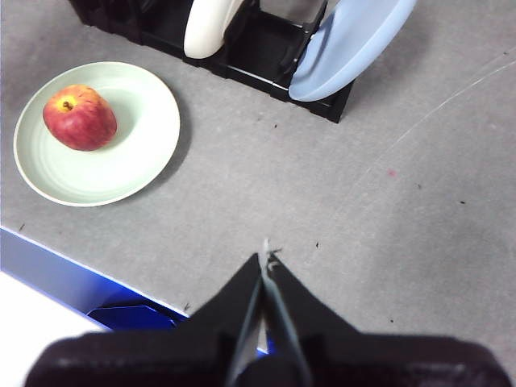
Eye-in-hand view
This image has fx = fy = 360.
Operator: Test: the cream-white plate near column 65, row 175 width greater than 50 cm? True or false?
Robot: False.
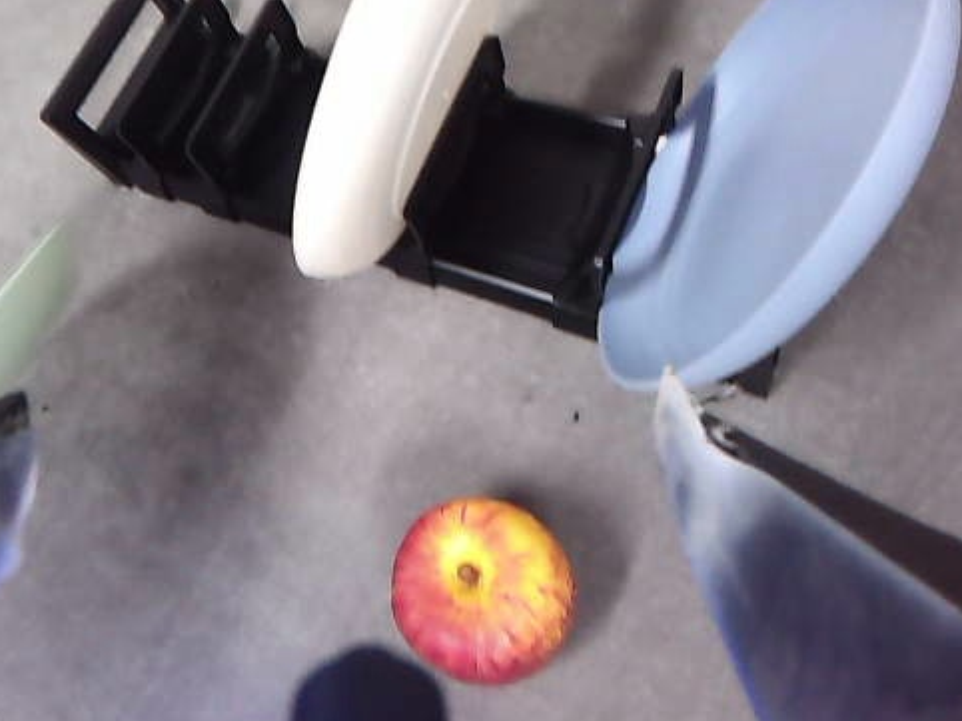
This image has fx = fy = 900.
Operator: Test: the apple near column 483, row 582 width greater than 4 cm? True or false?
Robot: True.
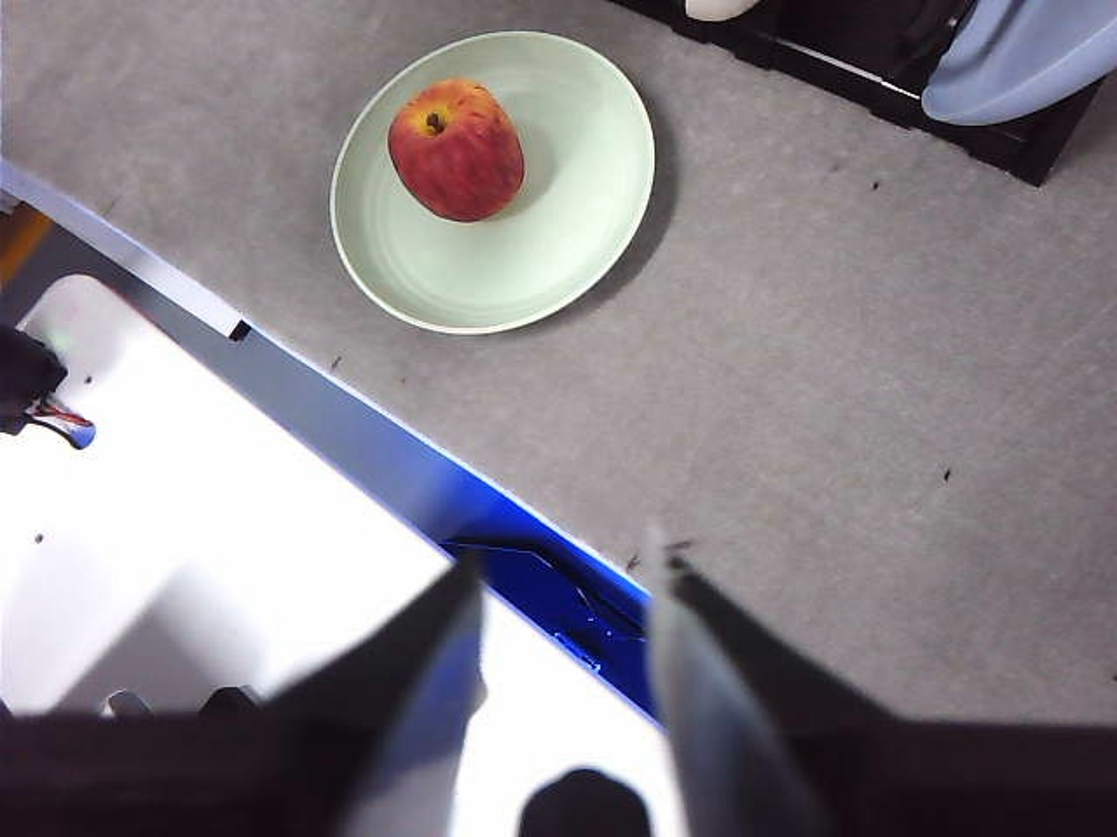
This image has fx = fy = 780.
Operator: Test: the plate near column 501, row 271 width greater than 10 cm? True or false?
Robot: True.
